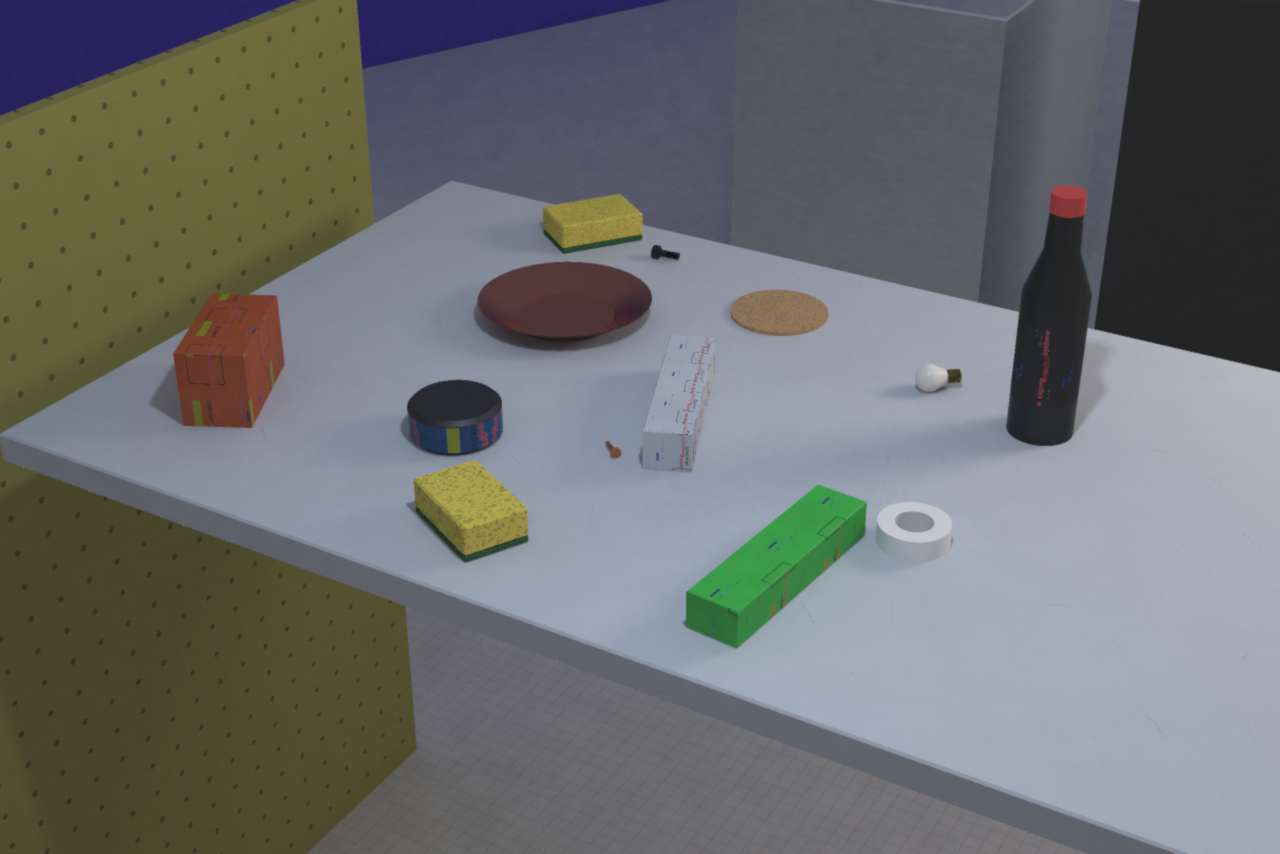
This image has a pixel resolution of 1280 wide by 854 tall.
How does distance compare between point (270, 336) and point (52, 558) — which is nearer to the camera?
point (270, 336)

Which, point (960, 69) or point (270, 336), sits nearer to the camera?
point (270, 336)

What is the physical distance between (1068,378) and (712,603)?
0.434m

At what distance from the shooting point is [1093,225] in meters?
4.386

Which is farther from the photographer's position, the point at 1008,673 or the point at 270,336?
the point at 270,336

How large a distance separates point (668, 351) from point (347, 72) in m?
0.690

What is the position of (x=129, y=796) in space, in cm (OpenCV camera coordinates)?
(-60.4, 43.7, 212.8)

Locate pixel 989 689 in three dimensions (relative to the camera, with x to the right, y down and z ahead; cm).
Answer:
(25.4, 19.0, 130.4)

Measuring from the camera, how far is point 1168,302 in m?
3.364

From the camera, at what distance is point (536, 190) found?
458.4 cm

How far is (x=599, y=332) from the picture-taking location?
175.3 centimetres

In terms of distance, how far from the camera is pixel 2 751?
1924 millimetres

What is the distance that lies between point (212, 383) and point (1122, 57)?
14.590 feet

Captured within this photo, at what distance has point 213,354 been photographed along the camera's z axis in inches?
63.03

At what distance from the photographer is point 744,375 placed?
1724mm

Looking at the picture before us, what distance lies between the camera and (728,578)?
136.7cm

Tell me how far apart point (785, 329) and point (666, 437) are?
295 mm
